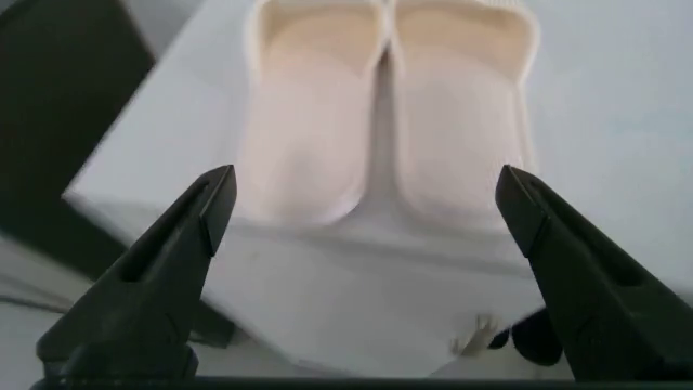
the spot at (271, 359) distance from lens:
84 centimetres.
